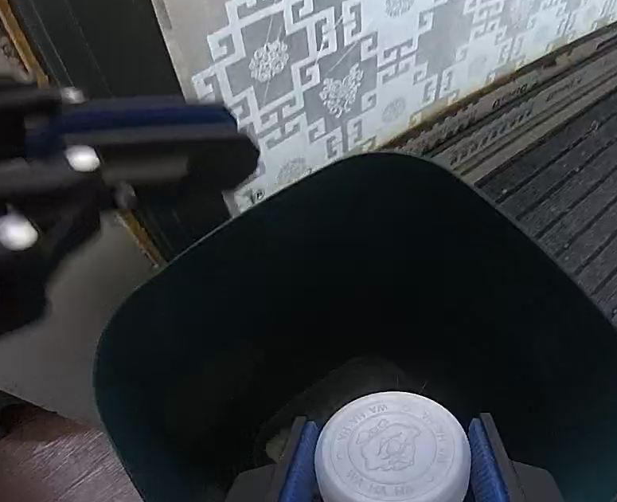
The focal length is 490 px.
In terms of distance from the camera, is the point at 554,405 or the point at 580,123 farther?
the point at 580,123

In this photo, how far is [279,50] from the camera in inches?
11.60

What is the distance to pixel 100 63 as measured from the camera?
0.209 meters

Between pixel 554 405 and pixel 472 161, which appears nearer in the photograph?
pixel 554 405

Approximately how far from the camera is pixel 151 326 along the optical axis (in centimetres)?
24.8

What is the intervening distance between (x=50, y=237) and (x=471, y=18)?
1.340 ft

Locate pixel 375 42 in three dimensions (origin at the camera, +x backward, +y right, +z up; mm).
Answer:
(-340, 45, 156)

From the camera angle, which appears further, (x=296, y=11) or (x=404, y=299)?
(x=404, y=299)

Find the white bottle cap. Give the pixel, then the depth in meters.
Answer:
[392,462], 0.103 meters

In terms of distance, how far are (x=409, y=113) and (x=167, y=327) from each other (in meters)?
0.300

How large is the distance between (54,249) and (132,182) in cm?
2.8

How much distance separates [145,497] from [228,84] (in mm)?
233

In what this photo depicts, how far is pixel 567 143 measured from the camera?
61.5cm

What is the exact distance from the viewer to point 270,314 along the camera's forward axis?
0.333 metres

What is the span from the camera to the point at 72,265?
0.826 ft

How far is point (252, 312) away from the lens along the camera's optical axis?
1.043 feet

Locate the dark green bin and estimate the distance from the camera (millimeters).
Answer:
[203, 321], 284 millimeters

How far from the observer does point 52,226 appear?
3.16 inches

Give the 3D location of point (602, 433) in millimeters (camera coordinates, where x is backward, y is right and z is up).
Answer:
(-210, 152, -95)
